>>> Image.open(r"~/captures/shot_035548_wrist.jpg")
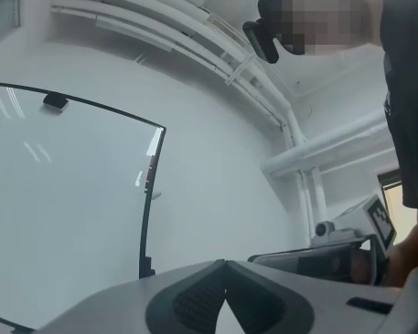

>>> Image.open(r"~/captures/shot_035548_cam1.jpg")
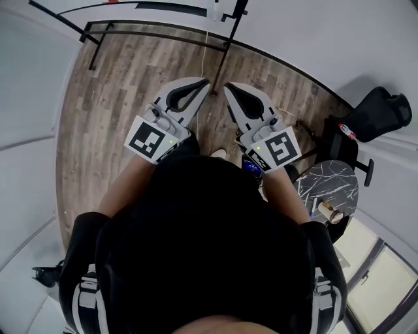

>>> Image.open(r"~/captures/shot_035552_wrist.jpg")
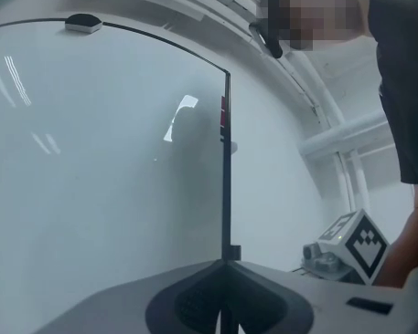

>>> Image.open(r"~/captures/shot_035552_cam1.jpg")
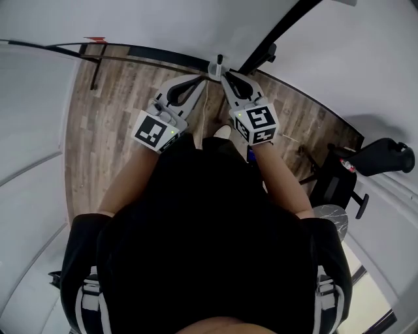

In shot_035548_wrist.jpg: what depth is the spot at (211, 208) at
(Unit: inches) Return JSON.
{"answer_in": 40.3}
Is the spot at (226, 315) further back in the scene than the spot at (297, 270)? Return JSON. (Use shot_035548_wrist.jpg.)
{"answer": true}
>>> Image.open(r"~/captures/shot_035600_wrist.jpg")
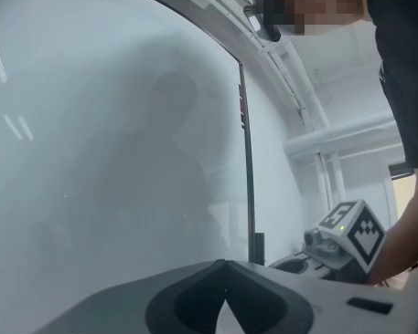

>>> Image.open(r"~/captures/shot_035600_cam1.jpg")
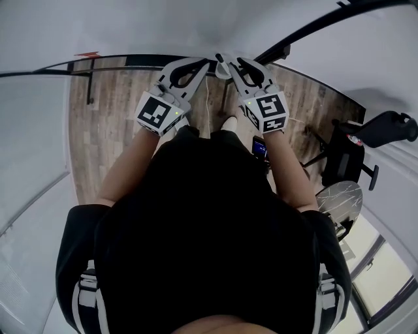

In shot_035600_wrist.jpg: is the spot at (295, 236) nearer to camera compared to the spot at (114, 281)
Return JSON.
{"answer": false}
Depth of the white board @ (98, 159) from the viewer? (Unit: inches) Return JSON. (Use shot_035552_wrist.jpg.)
{"answer_in": 7.7}
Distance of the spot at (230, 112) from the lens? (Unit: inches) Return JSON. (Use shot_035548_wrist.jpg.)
{"answer_in": 65.8}
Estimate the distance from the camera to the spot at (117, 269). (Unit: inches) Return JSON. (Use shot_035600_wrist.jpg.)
{"answer_in": 4.0}
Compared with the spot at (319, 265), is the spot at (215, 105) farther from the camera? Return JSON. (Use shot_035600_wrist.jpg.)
{"answer": true}
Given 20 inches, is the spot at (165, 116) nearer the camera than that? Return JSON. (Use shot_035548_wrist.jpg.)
{"answer": false}
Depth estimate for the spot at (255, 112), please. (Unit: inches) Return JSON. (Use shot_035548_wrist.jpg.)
{"answer_in": 82.8}
